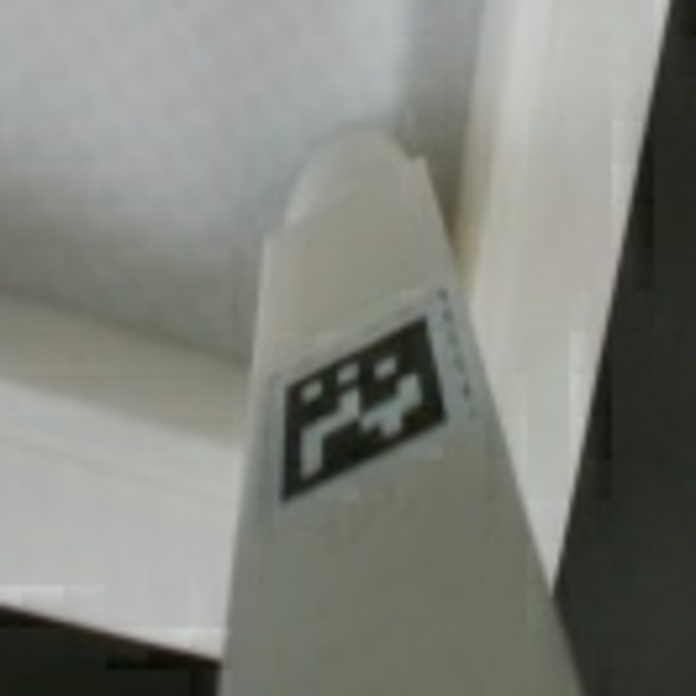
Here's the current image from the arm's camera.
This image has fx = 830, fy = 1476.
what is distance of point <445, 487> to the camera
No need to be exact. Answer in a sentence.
From where the picture was taken, point <445, 487> is about 93 mm away.
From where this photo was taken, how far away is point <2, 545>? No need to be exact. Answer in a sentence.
Relative to the camera, point <2, 545> sits at a depth of 166 mm.
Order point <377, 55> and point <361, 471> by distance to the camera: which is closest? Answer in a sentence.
Weighing point <377, 55> against point <361, 471> for camera distance, the nearer is point <361, 471>.
